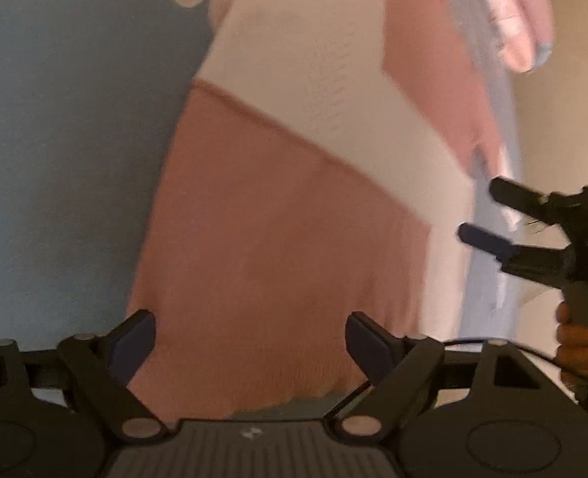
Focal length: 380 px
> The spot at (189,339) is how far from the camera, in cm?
Around 16.0 centimeters.
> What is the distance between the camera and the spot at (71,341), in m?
Around 0.085 meters.
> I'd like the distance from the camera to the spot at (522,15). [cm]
Around 78.7 centimeters.
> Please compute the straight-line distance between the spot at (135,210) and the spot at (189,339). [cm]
Around 6.2 centimeters.
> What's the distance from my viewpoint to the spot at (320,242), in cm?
Around 22.9 centimeters.
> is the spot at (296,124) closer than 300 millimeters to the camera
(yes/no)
Yes.
